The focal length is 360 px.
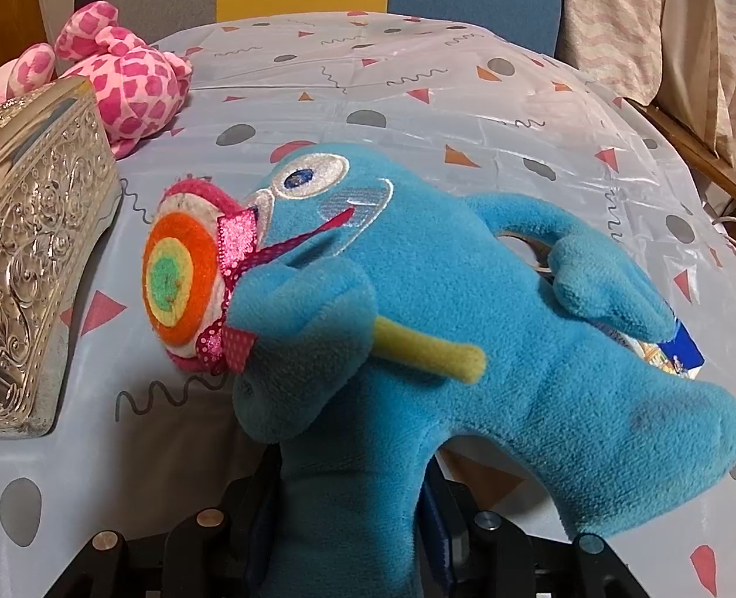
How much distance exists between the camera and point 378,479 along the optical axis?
0.075 metres

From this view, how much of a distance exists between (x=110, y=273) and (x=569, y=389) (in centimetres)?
19.8

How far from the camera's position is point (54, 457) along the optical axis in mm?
93

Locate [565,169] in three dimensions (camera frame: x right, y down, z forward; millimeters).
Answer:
(161, -111, 250)

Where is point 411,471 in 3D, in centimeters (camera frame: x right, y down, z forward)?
(1.1, 4.0, 7.7)

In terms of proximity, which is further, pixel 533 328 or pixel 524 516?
pixel 524 516

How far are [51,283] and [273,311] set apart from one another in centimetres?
11.5

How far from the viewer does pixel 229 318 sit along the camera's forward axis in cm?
7.9

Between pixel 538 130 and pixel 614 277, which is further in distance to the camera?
pixel 538 130

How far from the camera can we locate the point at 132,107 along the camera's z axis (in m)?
0.186

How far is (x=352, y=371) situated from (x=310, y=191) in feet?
0.174

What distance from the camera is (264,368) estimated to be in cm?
7.4

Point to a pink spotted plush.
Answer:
[122, 75]

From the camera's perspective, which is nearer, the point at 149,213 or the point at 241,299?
the point at 241,299

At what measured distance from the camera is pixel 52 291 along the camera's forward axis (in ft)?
0.352

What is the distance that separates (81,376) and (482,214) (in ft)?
0.545

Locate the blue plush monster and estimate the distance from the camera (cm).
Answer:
[474,310], 7.9 cm

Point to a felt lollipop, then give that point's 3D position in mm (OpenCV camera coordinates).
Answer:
(181, 280), at (-50, -6, 88)

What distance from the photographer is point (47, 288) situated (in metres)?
0.104

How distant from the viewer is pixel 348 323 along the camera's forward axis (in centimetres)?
7.2
